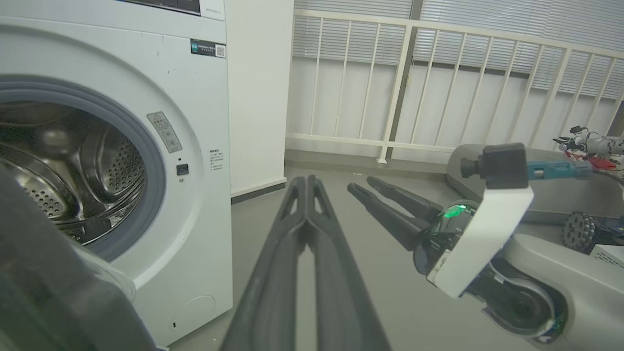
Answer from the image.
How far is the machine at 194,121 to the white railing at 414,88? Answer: Just about 167.9cm.
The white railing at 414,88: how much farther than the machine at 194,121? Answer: 127.8cm farther.
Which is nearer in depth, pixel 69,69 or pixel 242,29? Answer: The nearer one is pixel 69,69.
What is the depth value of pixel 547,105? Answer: 158.6cm or so.
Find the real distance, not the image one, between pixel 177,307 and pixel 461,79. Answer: That's roughly 199.9cm.
